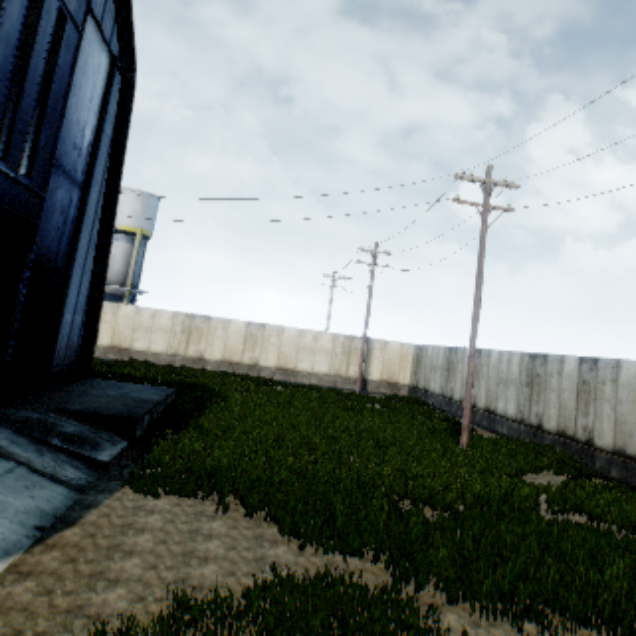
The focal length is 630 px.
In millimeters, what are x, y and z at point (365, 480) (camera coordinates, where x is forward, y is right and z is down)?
(14042, 1056, 3304)

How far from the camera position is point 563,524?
40.4ft

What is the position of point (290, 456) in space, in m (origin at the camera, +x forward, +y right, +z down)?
(15.57, -0.59, 3.10)

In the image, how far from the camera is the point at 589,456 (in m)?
21.4

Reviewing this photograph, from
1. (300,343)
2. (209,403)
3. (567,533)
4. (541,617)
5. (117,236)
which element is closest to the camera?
(541,617)

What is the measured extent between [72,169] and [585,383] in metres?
18.1

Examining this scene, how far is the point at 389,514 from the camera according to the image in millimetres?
12377

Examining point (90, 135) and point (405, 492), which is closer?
point (405, 492)

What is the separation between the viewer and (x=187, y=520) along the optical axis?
11049mm

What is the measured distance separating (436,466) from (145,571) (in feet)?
29.9

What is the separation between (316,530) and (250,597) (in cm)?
325

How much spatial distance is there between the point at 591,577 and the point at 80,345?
1887cm

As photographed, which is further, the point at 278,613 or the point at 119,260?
the point at 119,260

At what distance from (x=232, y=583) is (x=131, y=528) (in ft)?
7.92

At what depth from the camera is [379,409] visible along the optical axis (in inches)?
1286

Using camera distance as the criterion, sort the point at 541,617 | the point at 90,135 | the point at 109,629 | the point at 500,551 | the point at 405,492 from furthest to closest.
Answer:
the point at 90,135, the point at 405,492, the point at 500,551, the point at 541,617, the point at 109,629

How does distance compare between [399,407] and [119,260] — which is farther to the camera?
[119,260]

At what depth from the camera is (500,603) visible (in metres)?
9.05

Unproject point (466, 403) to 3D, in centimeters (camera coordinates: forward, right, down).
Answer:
(2124, 495, 264)

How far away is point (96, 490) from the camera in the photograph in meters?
12.1

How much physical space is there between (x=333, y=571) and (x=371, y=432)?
1321 cm

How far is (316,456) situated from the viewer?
16717 millimetres

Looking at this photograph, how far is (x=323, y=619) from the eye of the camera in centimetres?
755
